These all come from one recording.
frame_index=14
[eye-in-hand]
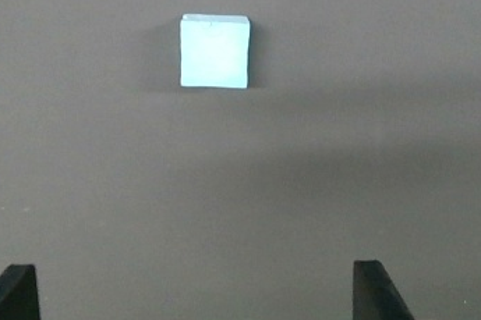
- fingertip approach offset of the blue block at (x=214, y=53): 0.328 metres
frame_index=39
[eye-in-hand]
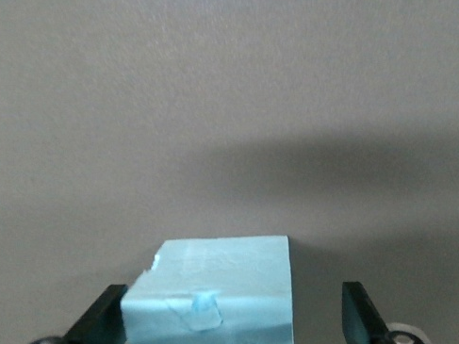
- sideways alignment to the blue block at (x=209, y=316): Left by 0.007 metres
